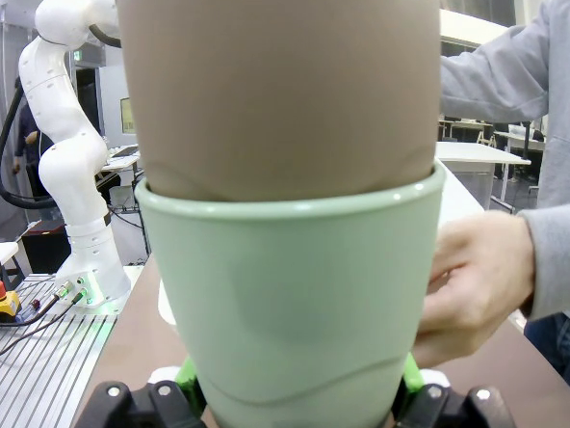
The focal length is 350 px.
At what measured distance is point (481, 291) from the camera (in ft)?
0.527

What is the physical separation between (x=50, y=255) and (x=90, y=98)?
14.019 ft

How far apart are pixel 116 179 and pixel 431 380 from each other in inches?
117.51

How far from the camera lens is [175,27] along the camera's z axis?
0.050 m

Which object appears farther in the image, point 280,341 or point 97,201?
point 97,201

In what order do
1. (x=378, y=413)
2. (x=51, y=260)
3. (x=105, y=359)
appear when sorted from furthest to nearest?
(x=51, y=260) → (x=105, y=359) → (x=378, y=413)

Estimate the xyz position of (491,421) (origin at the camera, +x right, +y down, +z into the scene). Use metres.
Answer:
(0.057, 0.055, 0.069)

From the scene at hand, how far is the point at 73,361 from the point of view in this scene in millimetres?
564

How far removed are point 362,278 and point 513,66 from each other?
575mm

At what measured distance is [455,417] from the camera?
0.080 m

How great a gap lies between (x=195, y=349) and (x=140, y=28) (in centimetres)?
7.3

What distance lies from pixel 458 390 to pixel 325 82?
41.1 centimetres

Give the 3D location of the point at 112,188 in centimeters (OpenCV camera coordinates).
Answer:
(-140.0, -22.1, 255.5)

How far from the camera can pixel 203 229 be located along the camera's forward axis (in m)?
0.061

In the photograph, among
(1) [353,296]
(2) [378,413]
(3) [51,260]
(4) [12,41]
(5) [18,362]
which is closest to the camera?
(1) [353,296]

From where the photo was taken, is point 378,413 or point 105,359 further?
point 105,359

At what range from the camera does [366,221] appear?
59 millimetres

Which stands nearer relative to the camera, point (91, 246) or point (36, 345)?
point (36, 345)

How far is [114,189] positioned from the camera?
256.1 centimetres

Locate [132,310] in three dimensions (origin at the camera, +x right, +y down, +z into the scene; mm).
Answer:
(-250, 157, 511)

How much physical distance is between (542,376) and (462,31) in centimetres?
728.4

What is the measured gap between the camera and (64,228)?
1.989 meters

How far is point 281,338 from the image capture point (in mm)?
67
